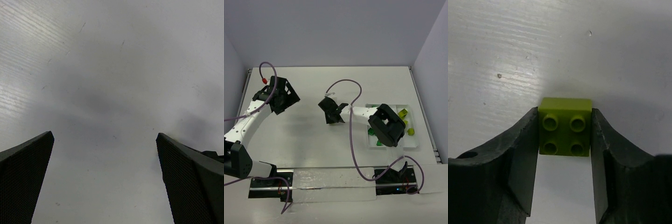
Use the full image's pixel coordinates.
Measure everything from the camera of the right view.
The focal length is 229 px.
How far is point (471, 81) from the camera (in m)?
0.146
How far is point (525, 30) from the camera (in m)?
0.136
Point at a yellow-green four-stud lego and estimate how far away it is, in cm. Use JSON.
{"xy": [565, 126], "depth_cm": 13.3}
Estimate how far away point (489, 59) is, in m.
0.142
